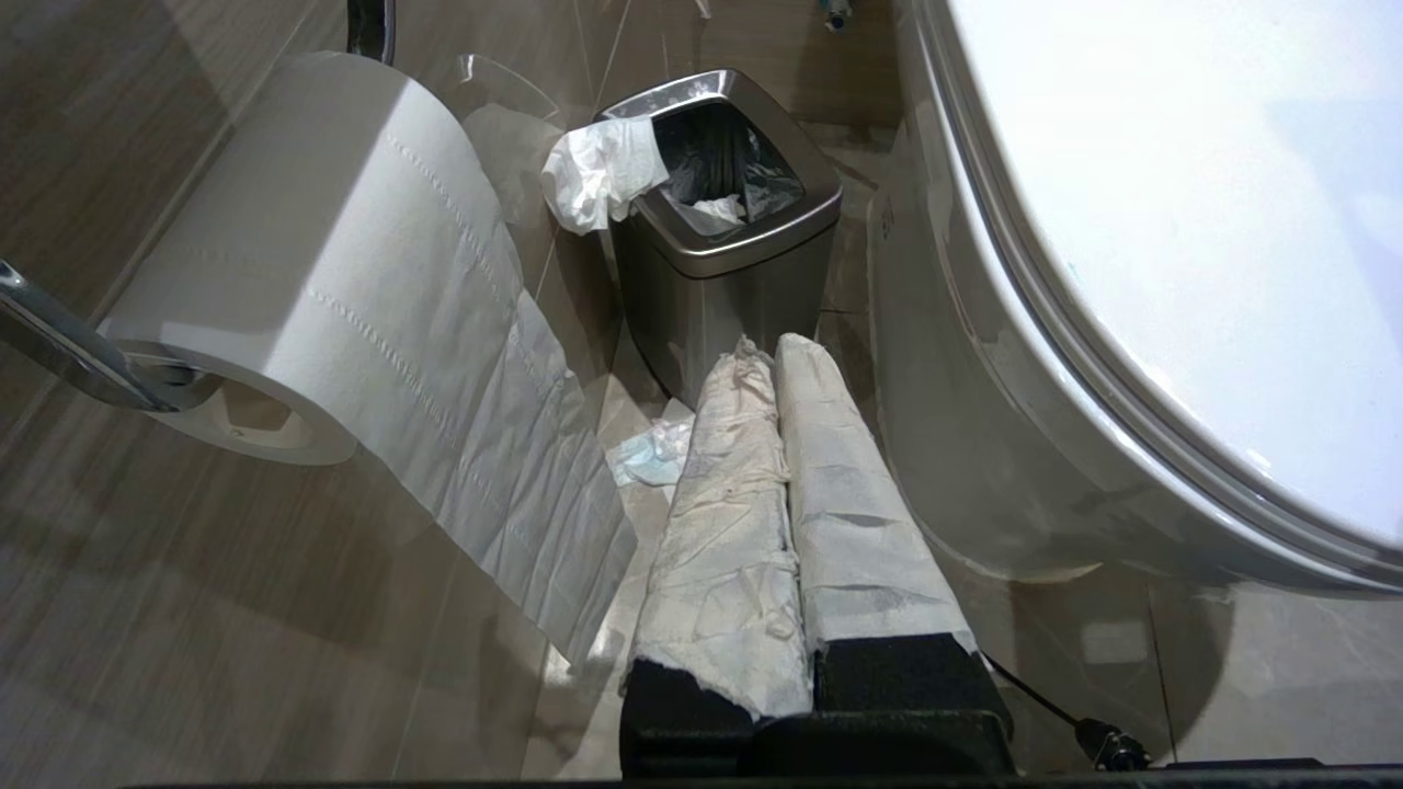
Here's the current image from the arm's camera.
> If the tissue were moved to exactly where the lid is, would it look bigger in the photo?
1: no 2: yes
2
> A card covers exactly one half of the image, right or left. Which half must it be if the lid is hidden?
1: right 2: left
1
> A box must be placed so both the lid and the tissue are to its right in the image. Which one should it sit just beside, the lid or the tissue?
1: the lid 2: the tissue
2
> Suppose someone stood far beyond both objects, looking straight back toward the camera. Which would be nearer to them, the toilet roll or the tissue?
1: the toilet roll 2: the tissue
2
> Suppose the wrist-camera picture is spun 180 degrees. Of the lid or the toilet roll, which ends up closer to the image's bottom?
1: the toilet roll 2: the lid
2
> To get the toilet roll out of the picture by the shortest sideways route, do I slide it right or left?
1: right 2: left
2
